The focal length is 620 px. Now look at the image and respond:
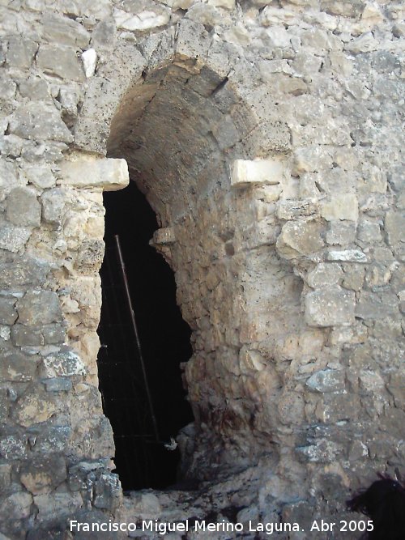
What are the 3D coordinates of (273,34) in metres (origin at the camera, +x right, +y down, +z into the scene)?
(0.43, -1.43, 3.77)

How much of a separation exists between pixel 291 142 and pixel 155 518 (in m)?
2.24

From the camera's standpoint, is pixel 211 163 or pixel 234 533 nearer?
pixel 234 533

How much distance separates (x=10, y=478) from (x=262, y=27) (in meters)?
2.89

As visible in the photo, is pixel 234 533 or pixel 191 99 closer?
pixel 234 533

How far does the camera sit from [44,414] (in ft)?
9.50

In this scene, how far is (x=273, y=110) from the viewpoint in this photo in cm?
365

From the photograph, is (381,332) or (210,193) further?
(210,193)

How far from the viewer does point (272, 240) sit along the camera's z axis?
141 inches

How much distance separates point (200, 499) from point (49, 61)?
255 cm

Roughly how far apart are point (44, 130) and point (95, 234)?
58cm

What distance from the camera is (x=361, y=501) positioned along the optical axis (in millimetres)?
3242

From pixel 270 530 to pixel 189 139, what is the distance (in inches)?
95.7

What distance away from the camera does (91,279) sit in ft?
10.6

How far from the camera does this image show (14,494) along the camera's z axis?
9.15ft

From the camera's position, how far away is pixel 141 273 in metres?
5.47

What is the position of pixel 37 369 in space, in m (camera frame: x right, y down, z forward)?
(-0.78, 0.47, 2.93)

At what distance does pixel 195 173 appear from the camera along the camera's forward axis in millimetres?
4289

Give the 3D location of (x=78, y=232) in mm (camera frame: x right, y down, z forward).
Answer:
(-633, -191, 3184)

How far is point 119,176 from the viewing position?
10.8 feet

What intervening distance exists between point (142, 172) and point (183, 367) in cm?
152
